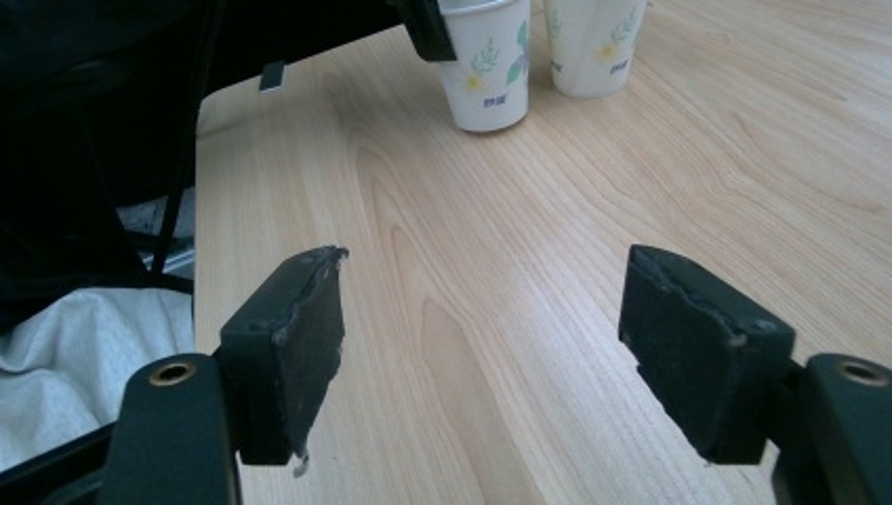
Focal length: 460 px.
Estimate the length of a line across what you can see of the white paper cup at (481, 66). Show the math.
Actual span ≈ 5.4 cm
Edge pixels: (440, 66), (526, 66)
Apparent span = 526 − 440 = 86 px
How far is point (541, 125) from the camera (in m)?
0.312
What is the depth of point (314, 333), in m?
0.084
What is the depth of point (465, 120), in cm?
31.2
